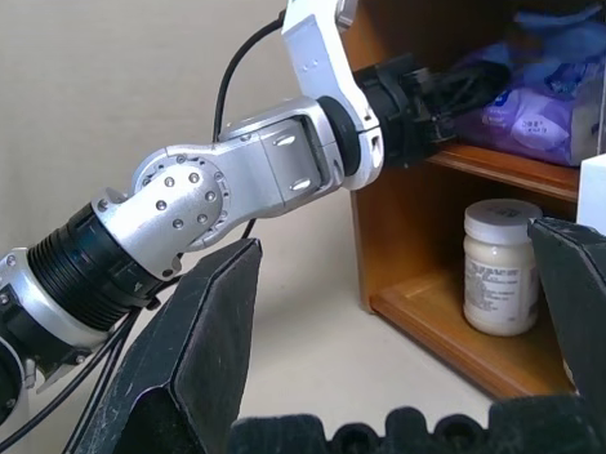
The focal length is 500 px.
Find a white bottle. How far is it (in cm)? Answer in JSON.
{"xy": [502, 275], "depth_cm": 38.0}
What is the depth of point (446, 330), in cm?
39.9
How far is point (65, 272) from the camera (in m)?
0.243
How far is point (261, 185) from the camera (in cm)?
27.1
